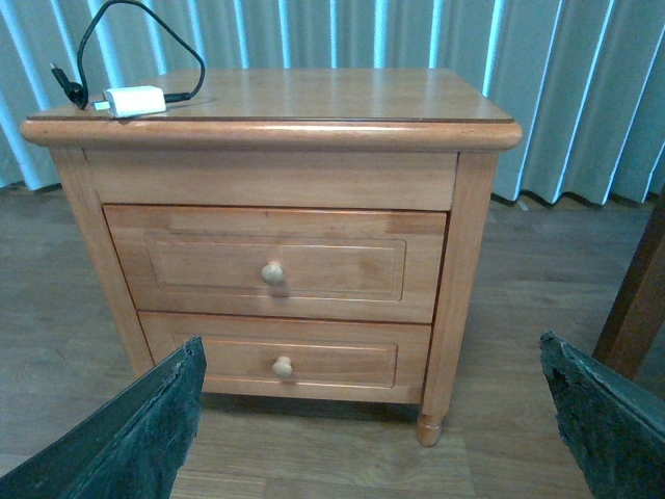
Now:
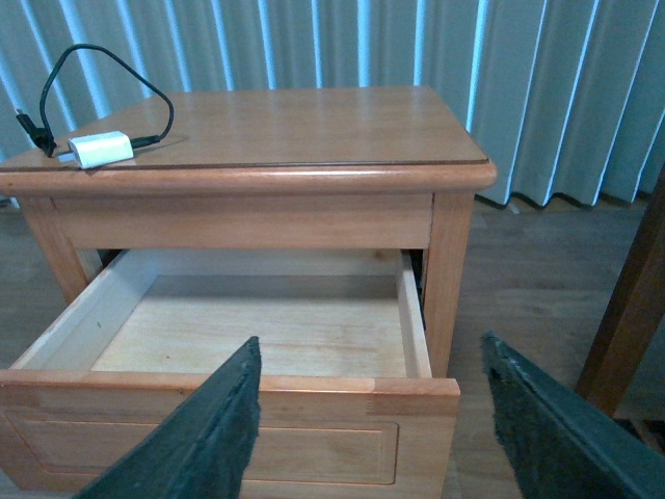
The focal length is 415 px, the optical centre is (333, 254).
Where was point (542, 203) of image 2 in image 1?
[552, 201]
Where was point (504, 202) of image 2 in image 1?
[513, 199]
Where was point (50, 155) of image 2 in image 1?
[83, 108]
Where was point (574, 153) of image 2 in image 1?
[584, 152]
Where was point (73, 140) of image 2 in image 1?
[109, 90]
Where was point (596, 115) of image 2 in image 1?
[609, 114]
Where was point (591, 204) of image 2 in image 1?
[601, 203]
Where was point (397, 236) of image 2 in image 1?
[420, 196]
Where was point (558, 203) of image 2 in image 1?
[567, 202]
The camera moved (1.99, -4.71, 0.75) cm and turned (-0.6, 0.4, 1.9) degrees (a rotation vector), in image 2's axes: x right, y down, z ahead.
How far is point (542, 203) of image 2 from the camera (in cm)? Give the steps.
In image 1: (552, 201)
Lens distortion: small
With the camera's turn undone = (552, 201) rotated by (0.6, -0.4, -1.9) degrees = (547, 190)
Parallax in y = 190 − 203 = -13 px
Pixels from centre = 190 − 254 = -64 px
Depth = (focal length × move down − pixels from centre × move ahead) / parallax = (415 × (-4.71) − (-64) × 0.75) / (-13) = (-1954.65 − (-48)) / (-13) = -1906.65 / (-13) = 146.7 cm
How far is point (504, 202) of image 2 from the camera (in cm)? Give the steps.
In image 1: (513, 199)
Lens distortion: small
With the camera's turn undone = (513, 199) rotated by (0.6, -0.4, -1.9) degrees = (508, 189)
Parallax in y = 189 − 202 = -13 px
Pixels from centre = 189 − 254 = -65 px
Depth = (focal length × move down − pixels from centre × move ahead) / parallax = (415 × (-4.71) − (-65) × 0.75) / (-13) = (-1954.65 − (-48.75)) / (-13) = -1905.9 / (-13) = 146.6 cm
